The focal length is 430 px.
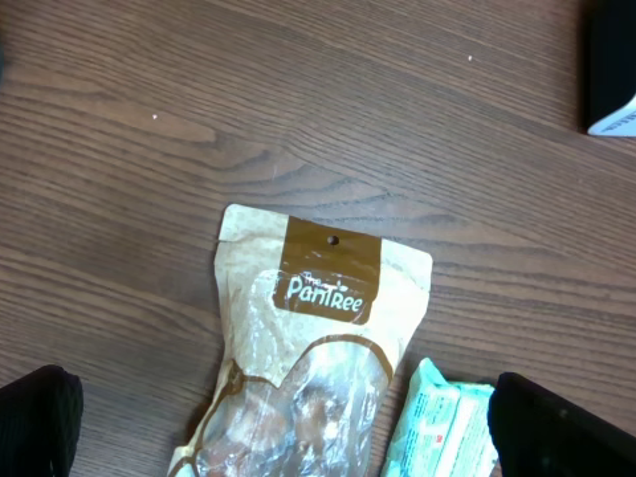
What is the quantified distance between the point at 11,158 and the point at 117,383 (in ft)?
0.557

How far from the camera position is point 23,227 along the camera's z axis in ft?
0.898

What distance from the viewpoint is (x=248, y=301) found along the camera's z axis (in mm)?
272

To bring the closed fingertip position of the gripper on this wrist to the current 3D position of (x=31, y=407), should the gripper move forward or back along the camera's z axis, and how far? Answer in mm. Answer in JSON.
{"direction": "back", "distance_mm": 19}

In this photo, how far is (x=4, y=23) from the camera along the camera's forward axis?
27.5 cm

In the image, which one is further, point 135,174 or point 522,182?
point 522,182

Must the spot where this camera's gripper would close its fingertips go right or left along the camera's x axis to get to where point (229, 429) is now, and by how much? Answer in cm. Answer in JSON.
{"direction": "left", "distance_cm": 4.6}

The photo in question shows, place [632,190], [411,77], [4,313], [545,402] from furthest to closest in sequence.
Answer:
[632,190] → [411,77] → [4,313] → [545,402]

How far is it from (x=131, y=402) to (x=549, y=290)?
1.046 ft

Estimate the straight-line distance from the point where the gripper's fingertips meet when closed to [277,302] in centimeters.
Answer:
18.3

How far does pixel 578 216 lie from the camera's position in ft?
1.155

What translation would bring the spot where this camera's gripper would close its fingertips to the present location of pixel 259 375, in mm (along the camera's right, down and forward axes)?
(-28, 52, 172)

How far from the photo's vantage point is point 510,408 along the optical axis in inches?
3.61

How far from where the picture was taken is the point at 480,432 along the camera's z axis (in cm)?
30.0

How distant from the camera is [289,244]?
0.944 feet

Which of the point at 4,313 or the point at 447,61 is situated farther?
the point at 447,61

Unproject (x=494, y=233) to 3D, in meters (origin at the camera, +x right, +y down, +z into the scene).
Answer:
(0.133, -0.004, 0.338)

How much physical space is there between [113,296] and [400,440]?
220 mm

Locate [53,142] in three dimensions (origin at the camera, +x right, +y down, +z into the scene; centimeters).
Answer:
(-18.1, -6.6, 27.9)

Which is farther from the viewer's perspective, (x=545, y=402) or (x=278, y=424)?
(x=278, y=424)

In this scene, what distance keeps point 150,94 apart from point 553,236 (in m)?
0.319

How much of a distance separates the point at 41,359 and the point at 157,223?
12.0cm

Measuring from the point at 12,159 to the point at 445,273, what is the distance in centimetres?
31.7

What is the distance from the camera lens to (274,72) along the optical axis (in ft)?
1.018

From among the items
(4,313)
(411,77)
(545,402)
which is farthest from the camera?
(411,77)

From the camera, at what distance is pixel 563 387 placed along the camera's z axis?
34.5 centimetres

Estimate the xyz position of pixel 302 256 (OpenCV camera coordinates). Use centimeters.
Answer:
(-1.1, 1.2, 28.7)
